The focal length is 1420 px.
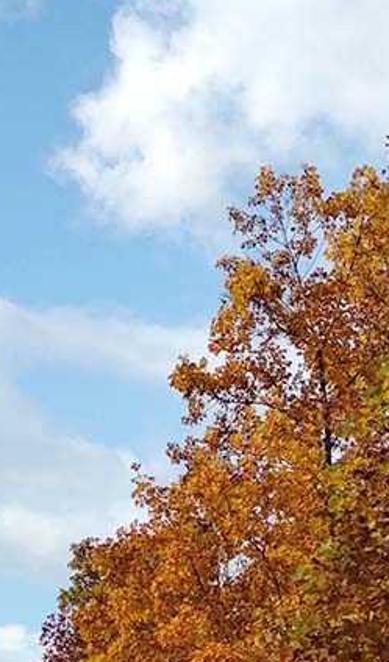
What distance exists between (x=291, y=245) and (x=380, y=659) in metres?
9.15

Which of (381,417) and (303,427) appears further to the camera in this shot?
(303,427)

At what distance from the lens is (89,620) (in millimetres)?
29135

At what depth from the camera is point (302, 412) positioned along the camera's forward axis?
2049 centimetres

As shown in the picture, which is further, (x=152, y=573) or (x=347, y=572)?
(x=152, y=573)

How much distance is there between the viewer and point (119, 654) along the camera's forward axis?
2418 centimetres

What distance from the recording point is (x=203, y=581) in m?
21.7

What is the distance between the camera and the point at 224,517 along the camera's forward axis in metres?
21.2

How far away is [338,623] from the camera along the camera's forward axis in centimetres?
1319

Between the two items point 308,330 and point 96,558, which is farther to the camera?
point 96,558

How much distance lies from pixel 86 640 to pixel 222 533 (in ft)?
36.3

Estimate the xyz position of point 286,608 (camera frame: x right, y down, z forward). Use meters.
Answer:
(1.21, 3.61, 18.75)

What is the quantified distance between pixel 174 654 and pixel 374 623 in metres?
9.78

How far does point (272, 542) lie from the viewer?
20.9 m

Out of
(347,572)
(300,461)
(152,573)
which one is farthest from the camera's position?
(152,573)

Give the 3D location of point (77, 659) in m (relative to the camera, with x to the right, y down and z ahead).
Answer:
(-2.76, 7.82, 34.76)

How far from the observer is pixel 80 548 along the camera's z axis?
39.0 m

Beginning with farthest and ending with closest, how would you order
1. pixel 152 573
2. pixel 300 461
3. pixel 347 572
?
pixel 152 573 > pixel 300 461 > pixel 347 572

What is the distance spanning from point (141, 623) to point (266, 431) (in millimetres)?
6471

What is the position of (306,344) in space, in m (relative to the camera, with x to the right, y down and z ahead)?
(1.63, 0.19, 20.48)

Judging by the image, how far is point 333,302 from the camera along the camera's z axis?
20630mm

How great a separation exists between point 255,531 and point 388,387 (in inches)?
303

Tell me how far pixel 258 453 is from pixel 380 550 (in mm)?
7678
